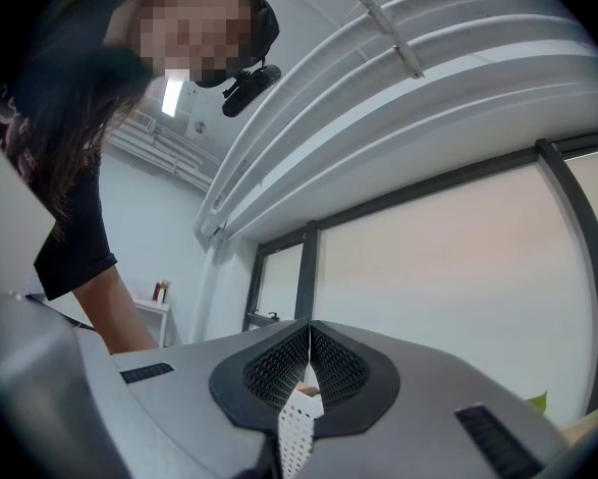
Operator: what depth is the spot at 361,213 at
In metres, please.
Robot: 0.970 m
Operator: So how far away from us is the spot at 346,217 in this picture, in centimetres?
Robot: 104.9 cm
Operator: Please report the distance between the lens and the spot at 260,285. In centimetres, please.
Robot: 168.3 cm
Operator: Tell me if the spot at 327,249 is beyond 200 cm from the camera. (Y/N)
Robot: N
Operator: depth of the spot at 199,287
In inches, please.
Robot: 76.3 in
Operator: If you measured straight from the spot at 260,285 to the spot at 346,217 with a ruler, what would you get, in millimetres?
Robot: 1211 mm
